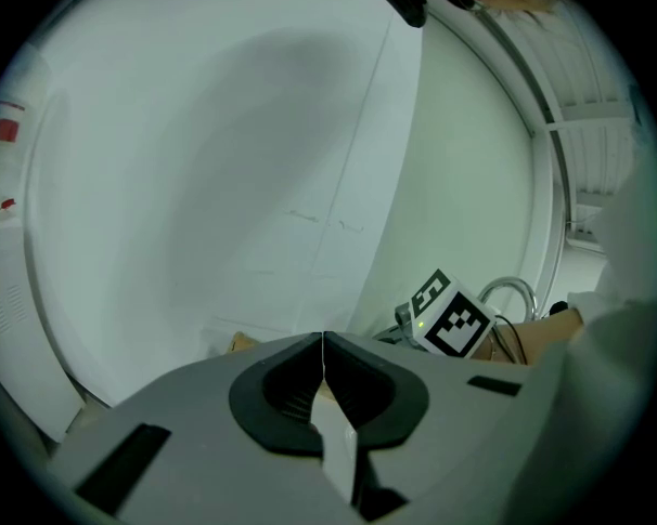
- Order the surface at x=303, y=319 and the surface at x=261, y=199 by distance to the camera: which is closest?
- The surface at x=261, y=199.
- Order the surface at x=445, y=333 and the surface at x=344, y=180 by distance to the camera: which is closest?
- The surface at x=445, y=333.
- Order the surface at x=287, y=207 and the surface at x=455, y=339 by distance to the camera: which is closest?
- The surface at x=455, y=339.
- is the camera less than 10 cm away from the surface at x=385, y=257
(yes/no)
- No.
- Measure how far the surface at x=385, y=257 and the surface at x=344, y=180 are from each other. Answer in centimeters.
- 14.1 cm.
